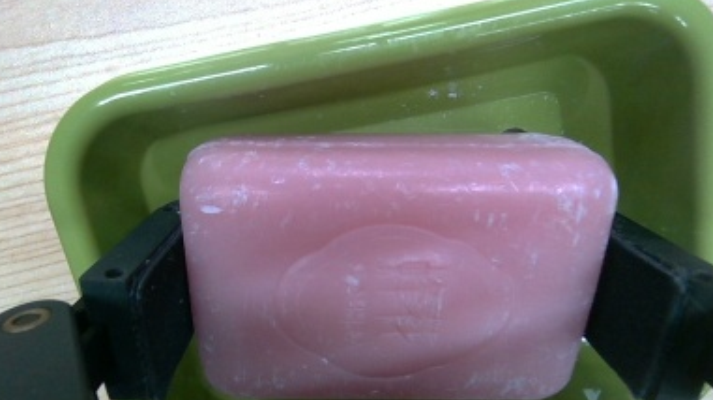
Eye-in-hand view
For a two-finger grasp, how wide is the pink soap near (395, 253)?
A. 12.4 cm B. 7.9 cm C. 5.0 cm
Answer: C.
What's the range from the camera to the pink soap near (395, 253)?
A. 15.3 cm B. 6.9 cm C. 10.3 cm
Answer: B.
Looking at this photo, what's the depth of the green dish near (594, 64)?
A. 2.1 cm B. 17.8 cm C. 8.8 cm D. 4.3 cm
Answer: C.
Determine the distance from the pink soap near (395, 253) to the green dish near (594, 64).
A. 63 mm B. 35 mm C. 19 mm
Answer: A.
